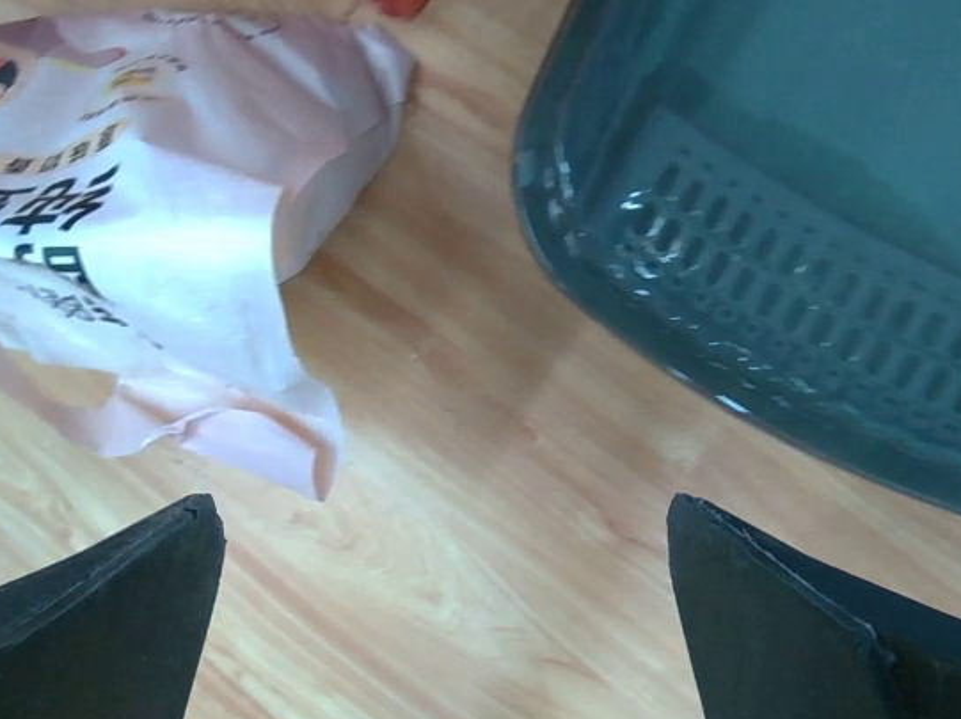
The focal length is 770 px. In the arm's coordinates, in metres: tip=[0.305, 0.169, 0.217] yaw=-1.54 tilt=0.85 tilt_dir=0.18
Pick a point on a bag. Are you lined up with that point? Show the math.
Bag: pixel (116, 164)
Where the gripper would land if lowered straight down: (515, 443)
Error right in the picture ≈ -0.089 m
Error up in the picture ≈ 0.086 m
Picture right, in the arm's axes = (cos(yaw), sin(yaw)) = (cos(-1.54), sin(-1.54)) = (0.031, -1.000)
Picture up, in the arm's axes = (-sin(yaw), cos(yaw)) = (1.000, 0.031)
Move = error right × picture right + error up × picture up = -0.089 × (0.031, -1.000) + 0.086 × (1.000, 0.031) = (0.083, 0.092) m
New position = tip + move = (0.305, 0.169) + (0.083, 0.092) = (0.388, 0.261) m
Distance to move = √(0.083² + 0.092²) = 0.124 m
Lined up (within 0.02 m)? 0.124 ≥ 0.02, so no
